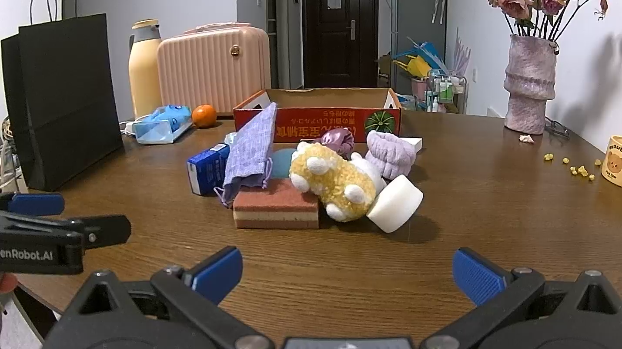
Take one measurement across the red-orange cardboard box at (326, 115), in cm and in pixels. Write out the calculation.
Actual span ≈ 31.9 cm
Endpoints: (233, 115), (400, 115)
Span in the image = 400 - 233 = 167 px
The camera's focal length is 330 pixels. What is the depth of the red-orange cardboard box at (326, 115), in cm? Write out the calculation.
Distance from the camera = focal length · actual span / span in the image = 330 · 31.9 / 167 = 63.0 cm
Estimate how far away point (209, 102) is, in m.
0.771
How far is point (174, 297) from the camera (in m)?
0.070
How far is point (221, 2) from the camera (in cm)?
254.9
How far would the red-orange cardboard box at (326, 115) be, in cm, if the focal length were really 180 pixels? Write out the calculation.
Distance from the camera = focal length · actual span / span in the image = 180 · 31.9 / 167 = 34.4 cm
